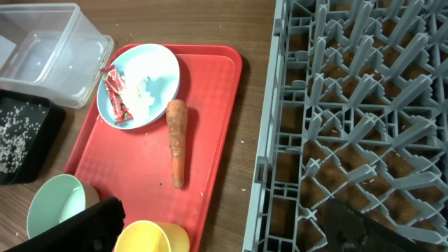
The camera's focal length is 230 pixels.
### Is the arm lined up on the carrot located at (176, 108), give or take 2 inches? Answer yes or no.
No.

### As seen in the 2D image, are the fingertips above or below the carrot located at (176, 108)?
In the 2D image, the fingertips are below the carrot located at (176, 108).

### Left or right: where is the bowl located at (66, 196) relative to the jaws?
That's left.

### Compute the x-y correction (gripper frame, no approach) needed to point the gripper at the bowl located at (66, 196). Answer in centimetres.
Shift 28.7 centimetres left and 21.9 centimetres down.

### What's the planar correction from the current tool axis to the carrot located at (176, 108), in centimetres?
Go 7.6 centimetres left and 5.9 centimetres down.

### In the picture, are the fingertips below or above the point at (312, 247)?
In the picture, the fingertips are above the point at (312, 247).

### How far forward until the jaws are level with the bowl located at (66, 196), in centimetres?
24.8 centimetres in the pointing direction.

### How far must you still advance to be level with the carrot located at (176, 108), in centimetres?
That'd be 28.1 centimetres.

